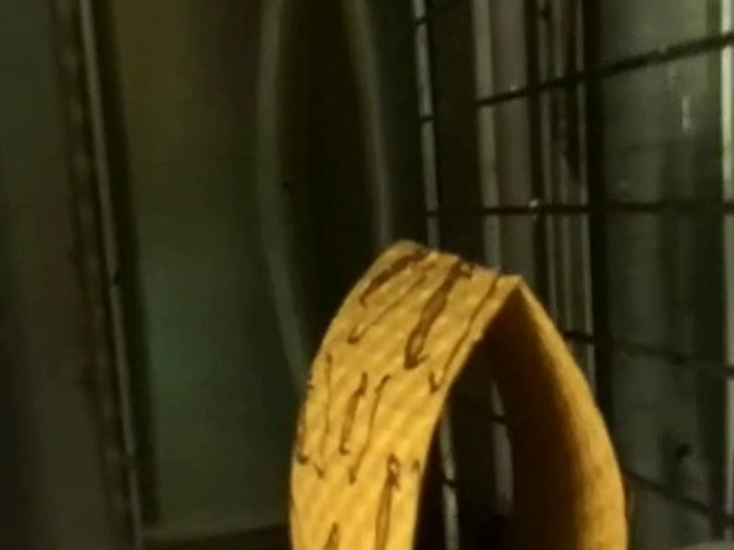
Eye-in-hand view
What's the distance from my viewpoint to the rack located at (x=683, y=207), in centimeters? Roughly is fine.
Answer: 32
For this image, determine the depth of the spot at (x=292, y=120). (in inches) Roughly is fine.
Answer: 19
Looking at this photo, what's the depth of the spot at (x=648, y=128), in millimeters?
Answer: 338
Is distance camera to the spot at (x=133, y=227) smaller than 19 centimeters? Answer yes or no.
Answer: no
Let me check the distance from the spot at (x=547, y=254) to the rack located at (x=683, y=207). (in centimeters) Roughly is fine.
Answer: 7
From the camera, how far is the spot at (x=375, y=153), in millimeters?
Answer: 473
